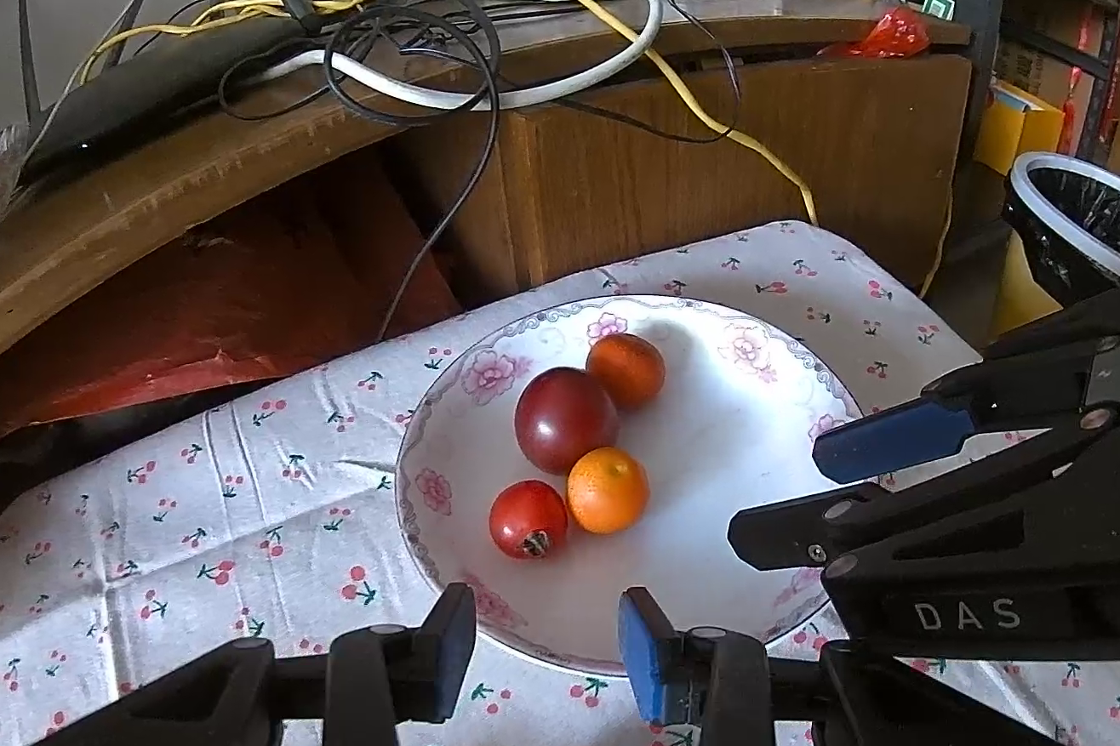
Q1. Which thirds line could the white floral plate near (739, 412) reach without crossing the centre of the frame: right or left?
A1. Right.

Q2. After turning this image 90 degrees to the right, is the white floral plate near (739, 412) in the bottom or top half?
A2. Bottom.

